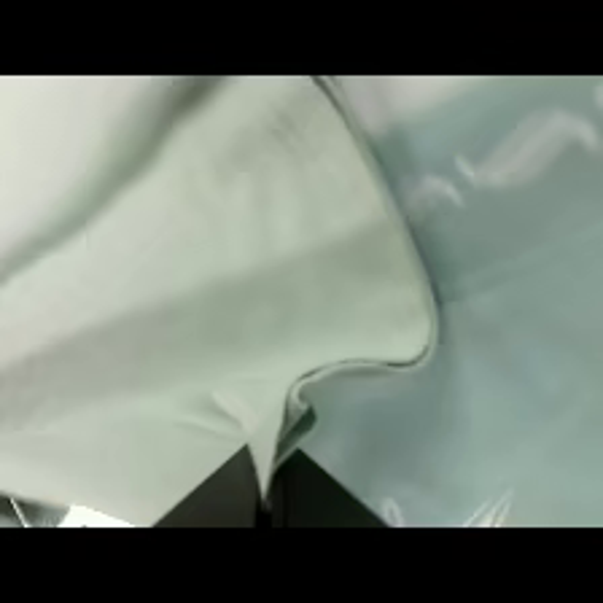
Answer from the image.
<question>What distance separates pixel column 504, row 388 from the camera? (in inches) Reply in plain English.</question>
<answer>The camera is separated from pixel column 504, row 388 by 7.3 inches.</answer>
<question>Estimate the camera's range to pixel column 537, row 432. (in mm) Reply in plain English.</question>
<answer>The distance between the lens and pixel column 537, row 432 is 182 millimeters.</answer>
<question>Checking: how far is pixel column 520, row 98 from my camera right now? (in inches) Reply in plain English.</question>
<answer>Pixel column 520, row 98 appears at a camera distance of 5.9 inches.</answer>
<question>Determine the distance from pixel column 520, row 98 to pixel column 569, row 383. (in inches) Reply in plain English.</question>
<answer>A straight line from pixel column 520, row 98 to pixel column 569, row 383 would be 3.0 inches long.</answer>
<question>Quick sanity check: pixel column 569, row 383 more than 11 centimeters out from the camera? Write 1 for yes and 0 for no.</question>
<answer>1</answer>
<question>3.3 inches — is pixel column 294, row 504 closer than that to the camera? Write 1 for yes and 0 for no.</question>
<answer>0</answer>
